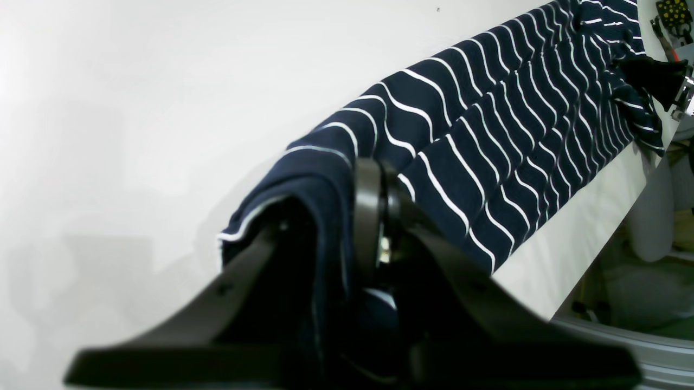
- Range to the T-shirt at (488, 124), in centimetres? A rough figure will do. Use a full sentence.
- Measured from the camera, the T-shirt at (488, 124) is 25 centimeters away.
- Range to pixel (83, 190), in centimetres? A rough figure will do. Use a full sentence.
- Measured from the camera, pixel (83, 190) is 14 centimeters away.
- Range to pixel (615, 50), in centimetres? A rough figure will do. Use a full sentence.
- Measured from the camera, pixel (615, 50) is 39 centimeters away.
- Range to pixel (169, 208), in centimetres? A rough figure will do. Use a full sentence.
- Measured from the camera, pixel (169, 208) is 16 centimeters away.
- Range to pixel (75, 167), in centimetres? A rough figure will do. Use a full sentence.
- Measured from the camera, pixel (75, 167) is 14 centimeters away.
